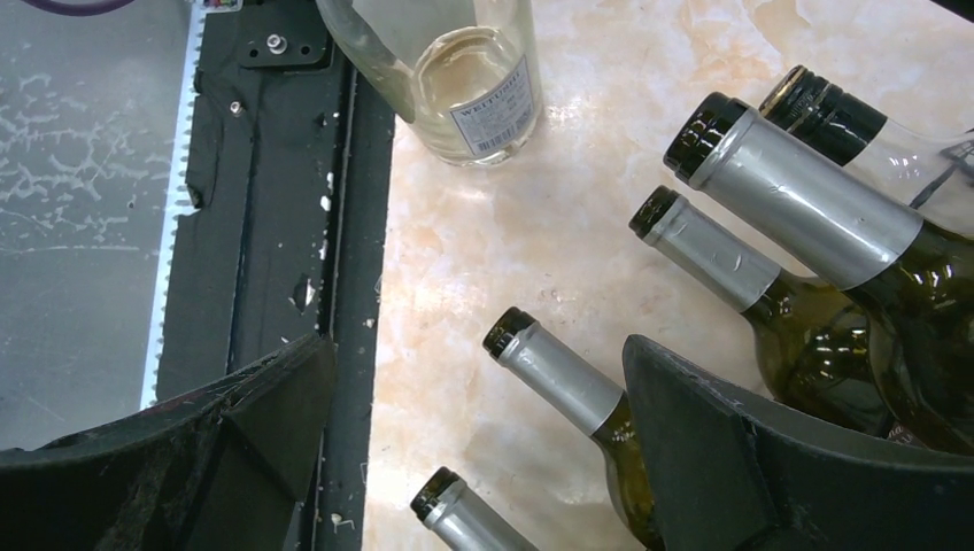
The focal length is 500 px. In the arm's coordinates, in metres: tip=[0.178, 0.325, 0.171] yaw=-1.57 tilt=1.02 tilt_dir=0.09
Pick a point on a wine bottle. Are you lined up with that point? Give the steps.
Wine bottle: pixel (525, 349)
Going straight down, the gripper lands at: (506, 348)
Offset right in the image ≈ 0.009 m
Offset up in the image ≈ -0.001 m
Image right, in the arm's axes = (cos(yaw), sin(yaw)) = (cos(-1.57), sin(-1.57)) = (0.001, -1.000)
Image up, in the arm's axes = (-sin(yaw), cos(yaw)) = (1.000, 0.001)
Move = offset right × image right + offset up × image up = 0.009 × (0.001, -1.000) + (-0.001) × (1.000, 0.001) = (-0.001, -0.009) m
Goal = tip + move = (0.178, 0.325) + (-0.001, -0.009) = (0.177, 0.316) m
Length of the move = √((-0.001)² + (-0.009)²) = 0.009 m
Lined up (within 0.02 m)? 0.009 < 0.02, so yes
